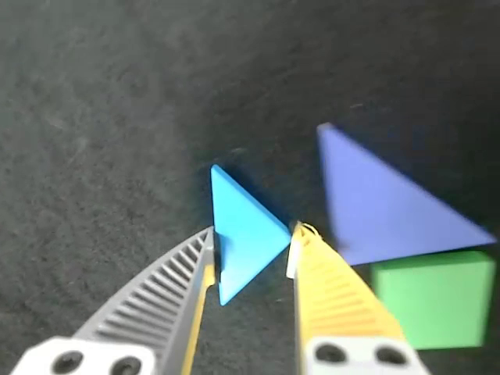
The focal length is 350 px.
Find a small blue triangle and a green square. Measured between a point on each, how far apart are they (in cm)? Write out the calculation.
Small blue triangle: at (243, 226), depth ≈ 11.8 cm
Green square: at (433, 300), depth ≈ 12.4 cm
Gap in the image plane ≈ 7.1 cm
Depth gap = 12.4 − 11.8 = 0.6 cm
Distance = √(gap in the image plane² + depth gap²) = √(7.1² + 0.6²) = 7.1 cm
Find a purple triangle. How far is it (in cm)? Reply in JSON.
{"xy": [375, 206], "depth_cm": 11.6}
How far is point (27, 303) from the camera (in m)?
0.151
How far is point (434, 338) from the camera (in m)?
0.130
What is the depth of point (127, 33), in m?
0.109
